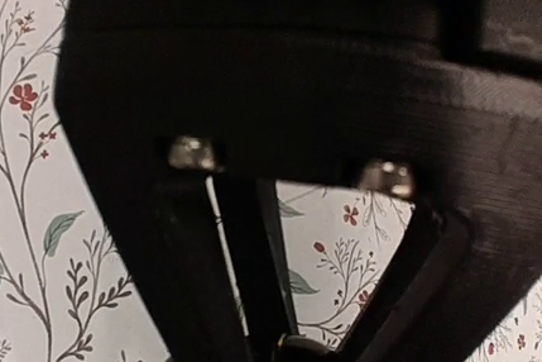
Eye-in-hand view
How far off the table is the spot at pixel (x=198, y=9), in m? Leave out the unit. 0.184
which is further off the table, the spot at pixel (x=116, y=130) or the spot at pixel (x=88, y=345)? spot at pixel (x=116, y=130)
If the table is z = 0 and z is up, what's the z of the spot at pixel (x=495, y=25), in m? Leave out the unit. 0.204
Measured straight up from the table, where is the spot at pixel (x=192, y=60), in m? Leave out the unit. 0.181
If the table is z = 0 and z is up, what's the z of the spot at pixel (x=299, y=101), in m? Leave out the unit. 0.186
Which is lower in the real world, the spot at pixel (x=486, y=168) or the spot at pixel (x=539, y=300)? spot at pixel (x=539, y=300)
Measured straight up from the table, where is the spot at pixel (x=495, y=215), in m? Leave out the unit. 0.195
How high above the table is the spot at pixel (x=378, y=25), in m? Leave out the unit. 0.195
